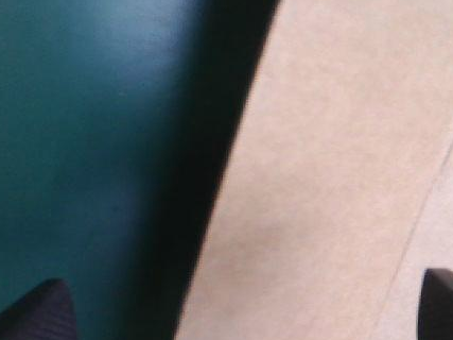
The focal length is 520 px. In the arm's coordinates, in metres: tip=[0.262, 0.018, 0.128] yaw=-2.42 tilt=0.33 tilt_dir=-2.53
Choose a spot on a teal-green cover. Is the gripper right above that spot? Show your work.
Teal-green cover: at (24, 105)
Spot straight below the gripper: (192, 215)
Gap right in the picture ≈ -0.042 m
Gap up in the picture ≈ 0.040 m
Picture right, in the arm's axes = (cos(yaw), sin(yaw)) = (cos(-2.42), sin(-2.42)) = (-0.751, -0.661)
Picture up, in the arm's axes = (-sin(yaw), cos(yaw)) = (0.661, -0.751)
Move = gap right × picture right + gap up × picture up = -0.042 × (-0.751, -0.661) + 0.040 × (0.661, -0.751) = (0.058, -0.002) m
New position = tip + move = (0.262, 0.018) + (0.058, -0.002) = (0.320, 0.016) m
Length of the move = √(0.058² + (-0.002)²) = 0.058 m
Lined up (within 0.02 m)? 0.058 ≥ 0.02, so no
